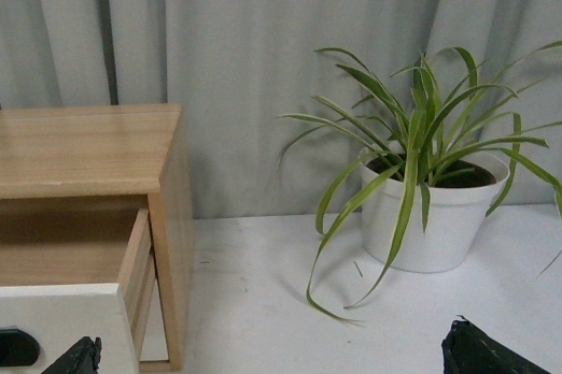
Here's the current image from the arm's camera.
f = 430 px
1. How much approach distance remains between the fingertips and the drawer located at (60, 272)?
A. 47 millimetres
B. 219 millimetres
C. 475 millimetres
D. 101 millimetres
B
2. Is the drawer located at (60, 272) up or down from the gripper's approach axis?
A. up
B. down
B
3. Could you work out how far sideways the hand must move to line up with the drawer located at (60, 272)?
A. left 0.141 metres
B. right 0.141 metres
A
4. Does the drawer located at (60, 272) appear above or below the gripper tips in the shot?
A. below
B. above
B
